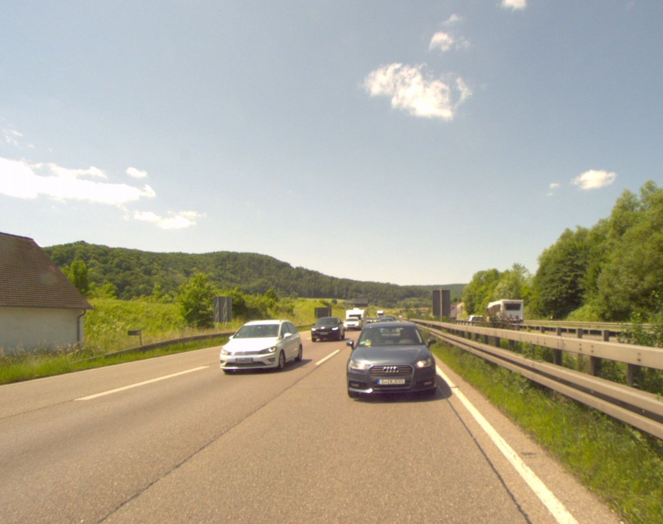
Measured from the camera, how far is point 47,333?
25.0 metres

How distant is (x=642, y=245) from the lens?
36.6 m

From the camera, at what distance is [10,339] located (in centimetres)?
2305

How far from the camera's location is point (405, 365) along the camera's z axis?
7.72 m

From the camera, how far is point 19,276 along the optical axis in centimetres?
2515

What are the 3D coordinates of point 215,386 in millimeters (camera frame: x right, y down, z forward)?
(-2885, 3252, 11243)

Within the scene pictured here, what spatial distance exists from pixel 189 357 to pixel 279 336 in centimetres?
898

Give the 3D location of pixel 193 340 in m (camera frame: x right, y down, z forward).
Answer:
(-7.82, 4.77, 26.25)

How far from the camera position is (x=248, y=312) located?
170 ft

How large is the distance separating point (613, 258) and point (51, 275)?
1892 inches

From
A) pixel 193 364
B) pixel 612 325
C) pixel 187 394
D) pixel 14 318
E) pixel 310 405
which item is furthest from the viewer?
pixel 612 325

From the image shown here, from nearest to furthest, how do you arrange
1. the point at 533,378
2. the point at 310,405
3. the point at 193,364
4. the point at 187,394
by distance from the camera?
1. the point at 533,378
2. the point at 310,405
3. the point at 187,394
4. the point at 193,364

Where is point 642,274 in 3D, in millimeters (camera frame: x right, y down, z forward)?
(29485, 1099, 36963)

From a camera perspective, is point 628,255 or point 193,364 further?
point 628,255

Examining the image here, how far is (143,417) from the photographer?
308 inches

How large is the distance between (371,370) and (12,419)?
6754mm

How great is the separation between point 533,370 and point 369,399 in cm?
285

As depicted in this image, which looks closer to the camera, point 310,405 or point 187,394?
point 310,405

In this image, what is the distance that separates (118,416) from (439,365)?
29.1 ft

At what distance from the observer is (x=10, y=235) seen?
2764 cm

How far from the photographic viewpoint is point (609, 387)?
4563 millimetres

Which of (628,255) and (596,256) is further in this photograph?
(596,256)

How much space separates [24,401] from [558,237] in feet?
255
